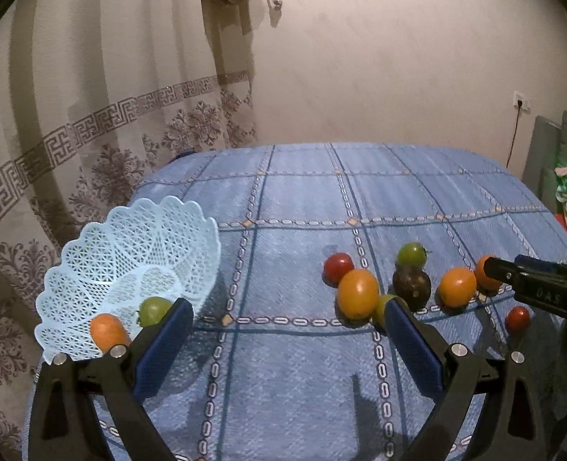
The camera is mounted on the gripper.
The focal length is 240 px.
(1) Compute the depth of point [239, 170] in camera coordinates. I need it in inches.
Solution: approx. 15.8 in
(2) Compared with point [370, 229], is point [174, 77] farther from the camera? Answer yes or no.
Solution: yes
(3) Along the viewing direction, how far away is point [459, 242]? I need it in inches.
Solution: approx. 9.2 in
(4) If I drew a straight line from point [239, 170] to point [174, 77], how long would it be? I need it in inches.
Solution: approx. 14.6 in
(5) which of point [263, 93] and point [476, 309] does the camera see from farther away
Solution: point [263, 93]
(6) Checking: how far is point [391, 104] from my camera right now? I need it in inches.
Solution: approx. 36.2 in
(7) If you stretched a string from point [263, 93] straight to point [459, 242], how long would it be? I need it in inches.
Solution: approx. 40.5 in
